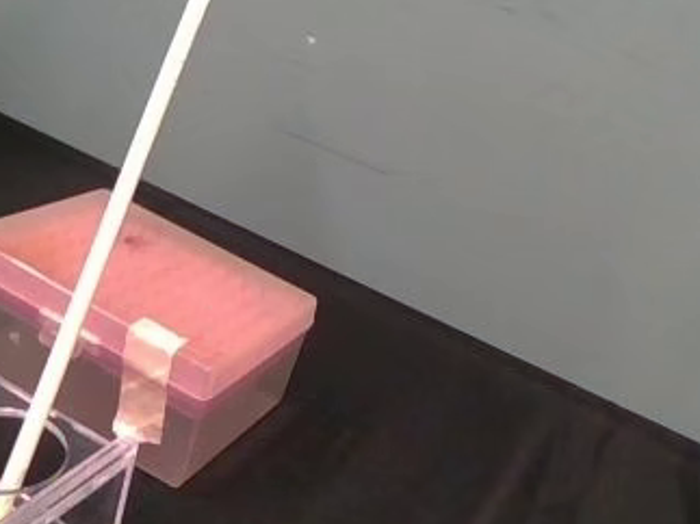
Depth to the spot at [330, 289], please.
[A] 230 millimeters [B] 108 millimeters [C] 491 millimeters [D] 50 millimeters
[C]
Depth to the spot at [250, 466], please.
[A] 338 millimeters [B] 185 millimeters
[A]
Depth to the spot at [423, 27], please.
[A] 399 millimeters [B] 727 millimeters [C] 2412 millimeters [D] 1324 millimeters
[B]
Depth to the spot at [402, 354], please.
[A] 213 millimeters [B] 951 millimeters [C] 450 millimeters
[C]
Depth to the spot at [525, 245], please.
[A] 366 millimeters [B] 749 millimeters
[B]
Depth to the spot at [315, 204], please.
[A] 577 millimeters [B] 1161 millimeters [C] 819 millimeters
[C]
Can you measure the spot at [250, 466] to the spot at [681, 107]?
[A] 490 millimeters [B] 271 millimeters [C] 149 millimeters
[A]
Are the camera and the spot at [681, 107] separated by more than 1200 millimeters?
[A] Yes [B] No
[B]
